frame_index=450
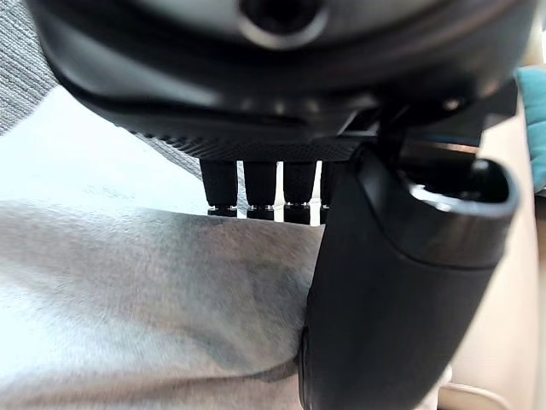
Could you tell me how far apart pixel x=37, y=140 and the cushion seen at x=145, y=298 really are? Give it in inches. roughly 4.3 inches
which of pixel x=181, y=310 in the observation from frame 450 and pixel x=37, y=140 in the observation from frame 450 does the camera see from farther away pixel x=37, y=140 in the observation from frame 450
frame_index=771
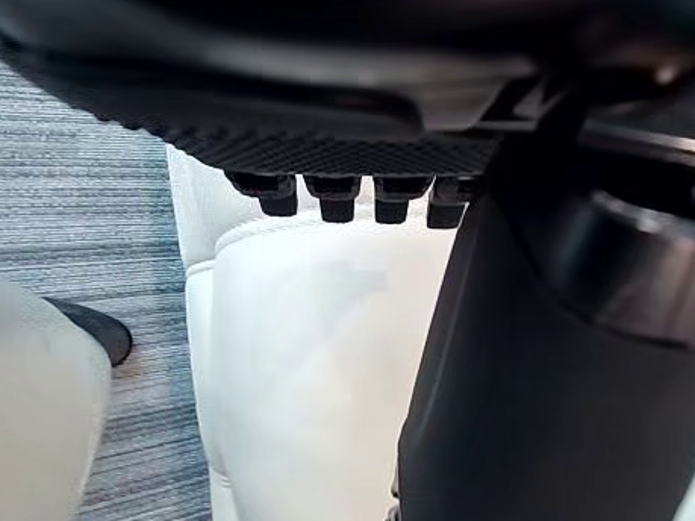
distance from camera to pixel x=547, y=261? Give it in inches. roughly 2.0 inches
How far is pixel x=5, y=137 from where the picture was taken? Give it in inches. roughly 21.3 inches
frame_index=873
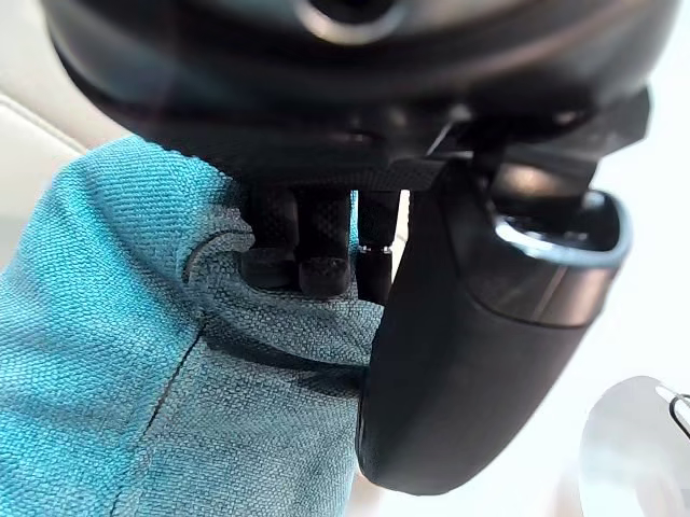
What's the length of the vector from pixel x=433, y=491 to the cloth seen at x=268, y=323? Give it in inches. roughly 2.3 inches
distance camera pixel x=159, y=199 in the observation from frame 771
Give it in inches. roughly 23.3 inches
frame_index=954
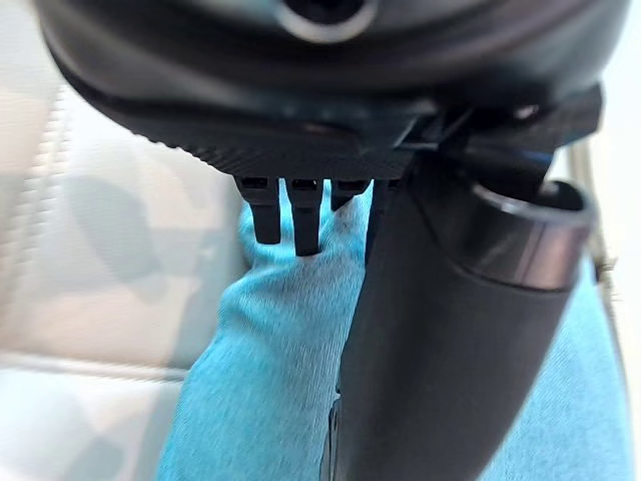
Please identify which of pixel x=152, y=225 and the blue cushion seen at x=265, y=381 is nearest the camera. the blue cushion seen at x=265, y=381
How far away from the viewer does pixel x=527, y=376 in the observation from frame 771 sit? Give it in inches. roughly 2.0 inches
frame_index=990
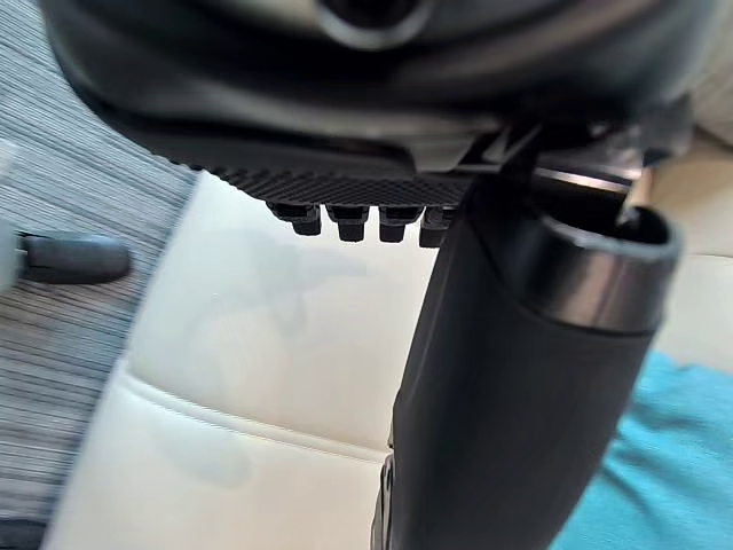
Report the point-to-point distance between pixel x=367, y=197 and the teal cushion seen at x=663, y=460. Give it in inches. roughly 15.0 inches
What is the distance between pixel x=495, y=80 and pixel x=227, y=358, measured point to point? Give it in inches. roughly 9.2 inches
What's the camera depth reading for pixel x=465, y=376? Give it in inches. roughly 2.1 inches
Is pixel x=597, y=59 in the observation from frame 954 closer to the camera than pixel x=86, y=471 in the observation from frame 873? yes
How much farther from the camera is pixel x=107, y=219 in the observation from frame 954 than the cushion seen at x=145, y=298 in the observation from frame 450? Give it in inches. 3.3 inches
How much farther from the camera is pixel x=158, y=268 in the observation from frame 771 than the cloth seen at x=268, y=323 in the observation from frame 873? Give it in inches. 19.4 inches
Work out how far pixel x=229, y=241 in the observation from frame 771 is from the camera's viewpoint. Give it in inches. roughly 10.4 inches
